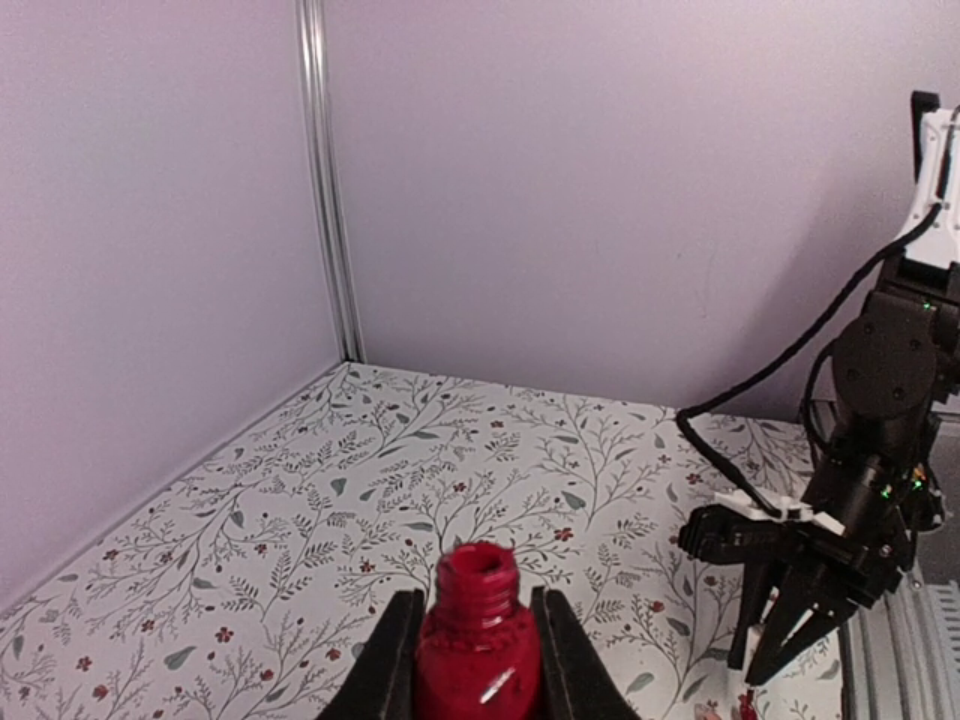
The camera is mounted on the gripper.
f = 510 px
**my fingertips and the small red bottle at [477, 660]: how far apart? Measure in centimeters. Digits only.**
2.9

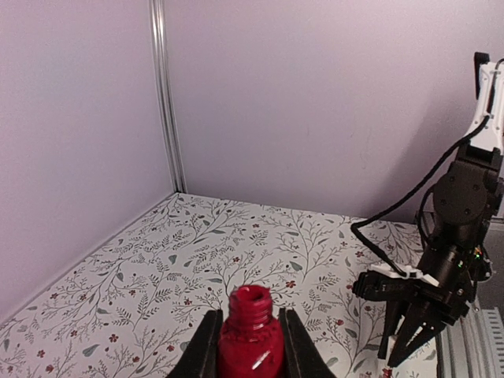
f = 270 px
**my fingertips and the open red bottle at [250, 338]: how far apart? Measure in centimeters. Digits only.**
3.0

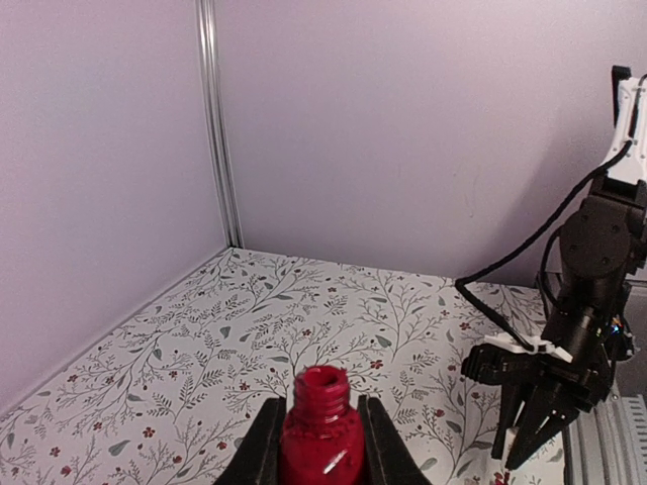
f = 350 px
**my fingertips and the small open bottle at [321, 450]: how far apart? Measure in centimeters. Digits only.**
3.2

